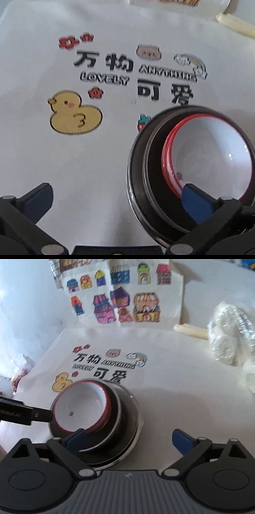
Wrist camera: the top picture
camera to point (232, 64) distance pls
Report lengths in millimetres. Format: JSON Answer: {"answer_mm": 344}
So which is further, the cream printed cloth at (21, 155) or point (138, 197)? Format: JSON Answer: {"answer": "cream printed cloth at (21, 155)"}
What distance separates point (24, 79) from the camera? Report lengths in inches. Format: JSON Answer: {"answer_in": 10.8}
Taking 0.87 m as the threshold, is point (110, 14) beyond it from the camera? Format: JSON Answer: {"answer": false}
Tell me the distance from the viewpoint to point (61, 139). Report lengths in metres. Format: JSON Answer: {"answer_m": 0.243}
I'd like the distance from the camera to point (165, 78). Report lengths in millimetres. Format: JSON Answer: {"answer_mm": 304}
